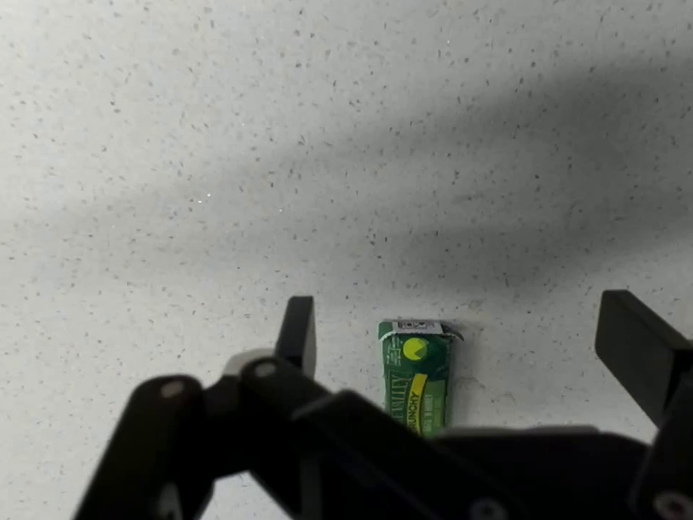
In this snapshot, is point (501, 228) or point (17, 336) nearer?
point (501, 228)

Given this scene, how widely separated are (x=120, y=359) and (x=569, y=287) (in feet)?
0.969

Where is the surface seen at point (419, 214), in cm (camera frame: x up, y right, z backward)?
(2.7, 4.3, -30.9)

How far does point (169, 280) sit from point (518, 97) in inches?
9.08

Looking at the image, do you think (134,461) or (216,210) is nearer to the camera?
(134,461)

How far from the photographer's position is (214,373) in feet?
1.179

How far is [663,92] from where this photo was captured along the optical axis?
27.7 centimetres

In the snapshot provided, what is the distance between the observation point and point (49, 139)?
11.70 inches

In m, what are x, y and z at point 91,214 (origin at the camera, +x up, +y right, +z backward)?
(0.027, -0.150, -0.315)

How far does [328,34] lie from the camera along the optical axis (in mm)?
270

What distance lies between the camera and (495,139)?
28.9 cm

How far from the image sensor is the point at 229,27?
269 mm

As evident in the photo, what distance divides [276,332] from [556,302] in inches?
7.04

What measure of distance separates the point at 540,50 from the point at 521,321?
16.2 cm

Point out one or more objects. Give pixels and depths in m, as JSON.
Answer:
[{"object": "sachet", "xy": [416, 375], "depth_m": 0.342}]

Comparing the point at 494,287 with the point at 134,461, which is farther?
the point at 494,287

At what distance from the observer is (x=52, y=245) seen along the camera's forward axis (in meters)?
0.324

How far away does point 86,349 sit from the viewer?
35.5 centimetres
